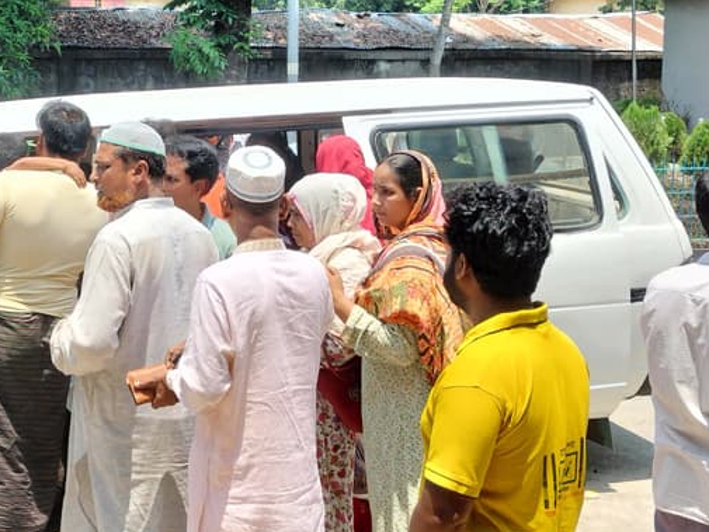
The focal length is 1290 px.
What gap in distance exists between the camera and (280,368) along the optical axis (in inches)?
138

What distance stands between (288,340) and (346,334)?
0.46 metres

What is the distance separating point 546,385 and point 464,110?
3.55 metres

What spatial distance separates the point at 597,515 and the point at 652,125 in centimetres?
1469

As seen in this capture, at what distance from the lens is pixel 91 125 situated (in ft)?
17.8

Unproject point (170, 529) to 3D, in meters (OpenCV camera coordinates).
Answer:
(-0.57, 0.82, 3.98)

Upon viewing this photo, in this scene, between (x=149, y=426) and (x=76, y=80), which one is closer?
(x=149, y=426)

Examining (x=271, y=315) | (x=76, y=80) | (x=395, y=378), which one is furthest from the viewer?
(x=76, y=80)

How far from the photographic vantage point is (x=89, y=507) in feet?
14.0

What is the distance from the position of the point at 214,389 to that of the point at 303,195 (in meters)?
1.22

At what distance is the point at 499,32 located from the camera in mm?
29173

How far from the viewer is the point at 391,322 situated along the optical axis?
3.94 meters

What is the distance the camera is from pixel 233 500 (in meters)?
3.49

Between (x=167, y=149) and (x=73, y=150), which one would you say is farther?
(x=73, y=150)

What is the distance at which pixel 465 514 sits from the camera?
8.80 ft

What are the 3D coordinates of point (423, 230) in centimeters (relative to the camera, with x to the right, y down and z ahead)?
(21, -11, 411)

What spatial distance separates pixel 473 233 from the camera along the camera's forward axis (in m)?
2.77

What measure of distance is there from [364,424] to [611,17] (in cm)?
3009

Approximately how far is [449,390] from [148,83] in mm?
22982

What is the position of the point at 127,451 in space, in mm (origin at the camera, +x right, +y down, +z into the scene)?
(-735, 601, 4130)

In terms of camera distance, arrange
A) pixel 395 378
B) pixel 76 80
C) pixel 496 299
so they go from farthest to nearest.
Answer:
pixel 76 80
pixel 395 378
pixel 496 299

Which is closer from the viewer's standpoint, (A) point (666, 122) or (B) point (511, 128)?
(B) point (511, 128)

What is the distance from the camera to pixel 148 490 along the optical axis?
396 cm
